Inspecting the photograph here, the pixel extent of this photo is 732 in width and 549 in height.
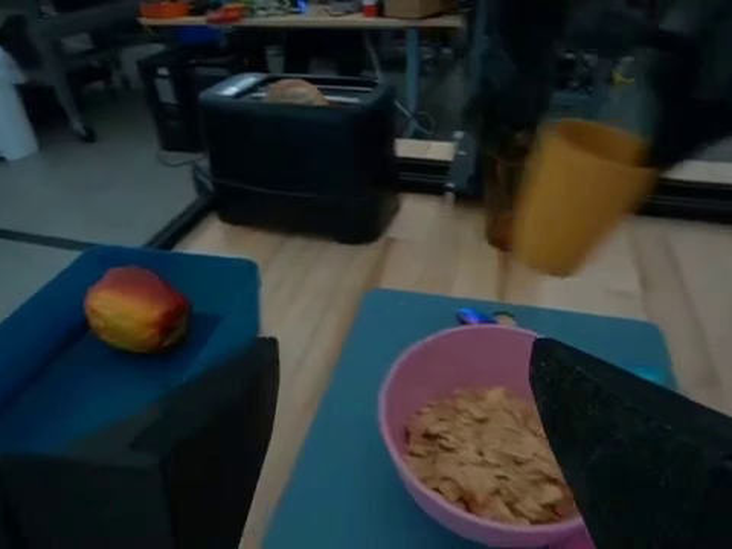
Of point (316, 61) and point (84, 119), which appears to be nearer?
point (316, 61)

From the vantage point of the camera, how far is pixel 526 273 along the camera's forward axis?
1.769 feet

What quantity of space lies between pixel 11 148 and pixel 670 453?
4.06 m

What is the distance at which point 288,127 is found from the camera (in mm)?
546

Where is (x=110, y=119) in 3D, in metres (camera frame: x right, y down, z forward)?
(-1.979, -1.198, 3.827)

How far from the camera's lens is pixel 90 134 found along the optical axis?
11.529 ft

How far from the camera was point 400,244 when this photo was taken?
0.60 meters

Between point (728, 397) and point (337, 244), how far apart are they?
16.25 inches

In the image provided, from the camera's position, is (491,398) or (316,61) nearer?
(491,398)

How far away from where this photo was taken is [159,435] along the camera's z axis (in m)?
0.06

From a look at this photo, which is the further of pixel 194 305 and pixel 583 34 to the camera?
pixel 194 305

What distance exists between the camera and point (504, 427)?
324mm

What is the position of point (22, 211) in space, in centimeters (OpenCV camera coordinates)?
(-187.8, -34.5, 268.9)

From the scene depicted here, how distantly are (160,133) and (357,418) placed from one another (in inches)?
131.14

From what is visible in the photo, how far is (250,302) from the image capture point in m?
0.44

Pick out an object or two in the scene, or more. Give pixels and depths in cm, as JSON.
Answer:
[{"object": "bowl", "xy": [490, 443], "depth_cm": 31.7}]

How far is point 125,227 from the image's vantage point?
2.50 meters

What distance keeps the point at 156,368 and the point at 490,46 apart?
478 millimetres
